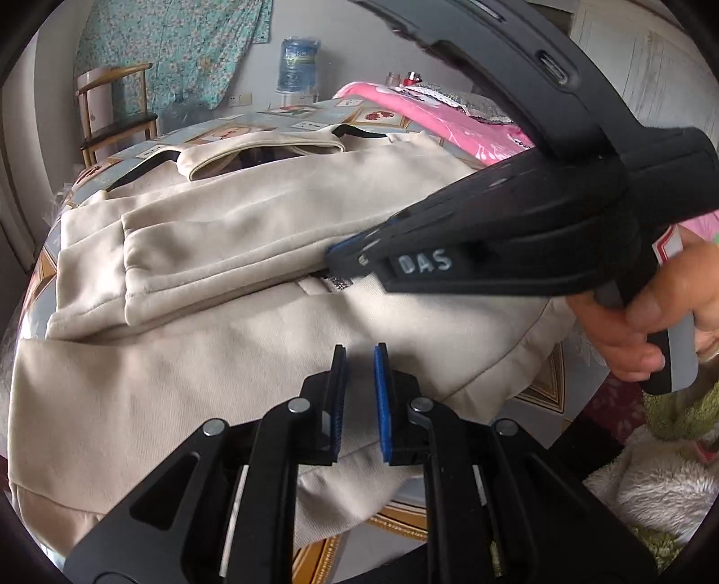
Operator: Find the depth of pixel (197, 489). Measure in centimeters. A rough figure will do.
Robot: 4 cm.
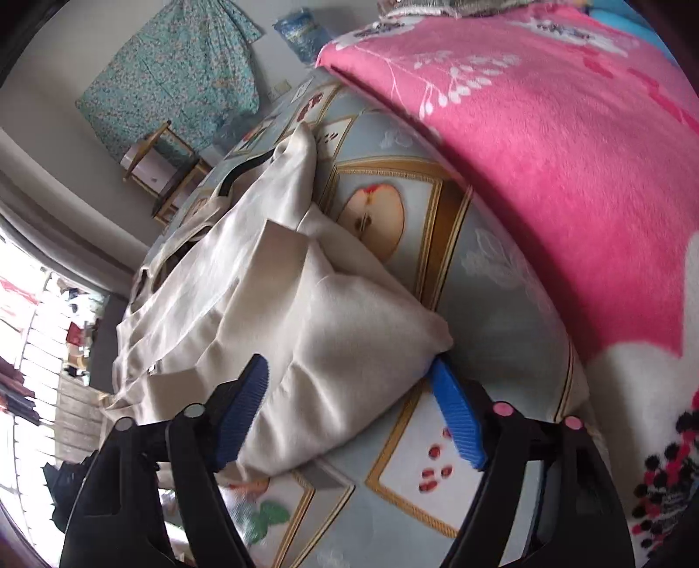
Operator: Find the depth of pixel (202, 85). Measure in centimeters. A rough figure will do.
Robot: 123 cm.
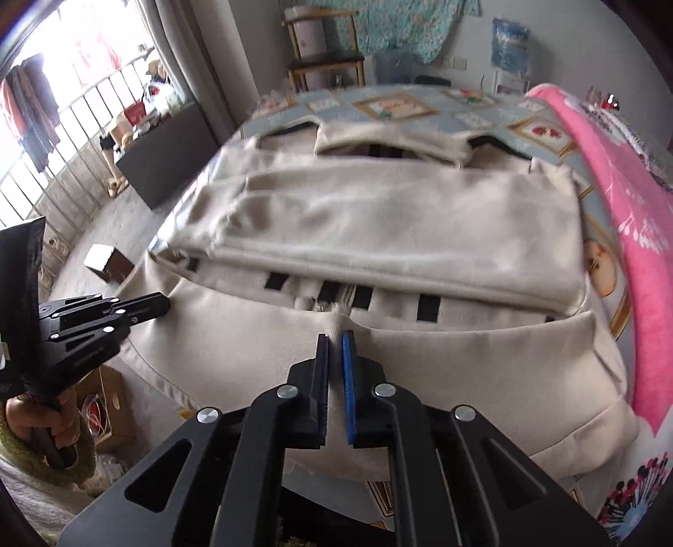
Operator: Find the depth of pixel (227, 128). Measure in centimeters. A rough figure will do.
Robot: 140 cm.
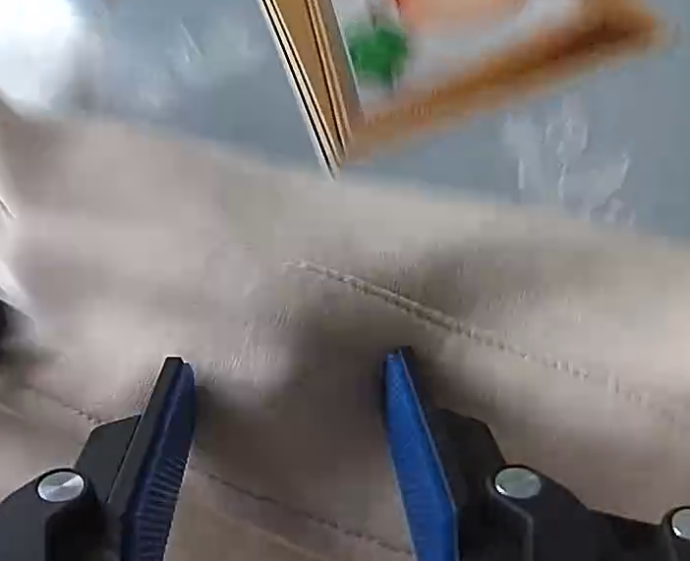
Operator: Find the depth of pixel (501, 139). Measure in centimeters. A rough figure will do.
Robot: 19 cm.
